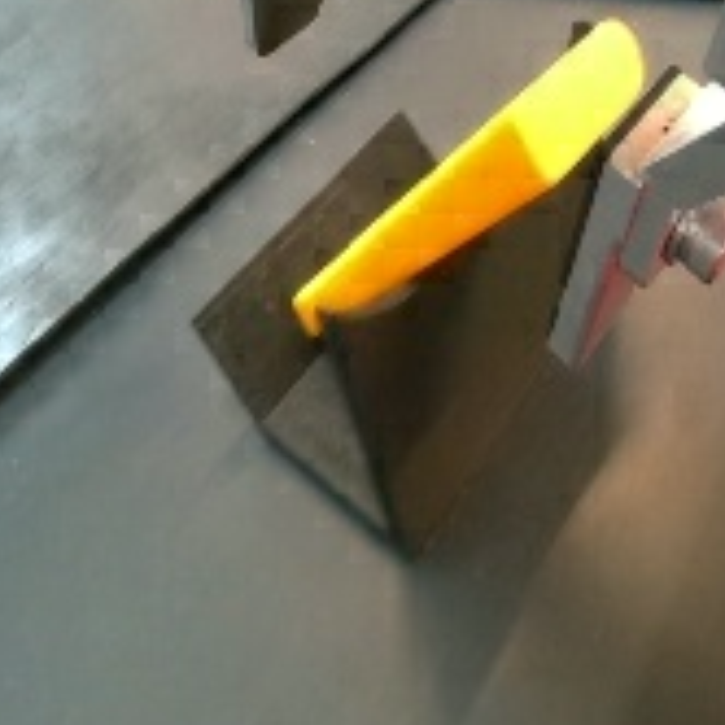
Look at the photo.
Is the spot at pixel (98, 2) nearer the camera than the spot at pixel (421, 631), or is it the reverse? The spot at pixel (421, 631)
Tell me the distance from the camera to the spot at pixel (203, 657). 218 millimetres
What's the z-distance of the spot at pixel (2, 72) from the camera? 370 millimetres
In the actual world, the spot at pixel (351, 72) is how far from the spot at pixel (203, 657)? 310 millimetres
As seen in the photo, which lies farther from the camera: the spot at pixel (351, 72) or the spot at pixel (2, 578)? The spot at pixel (351, 72)
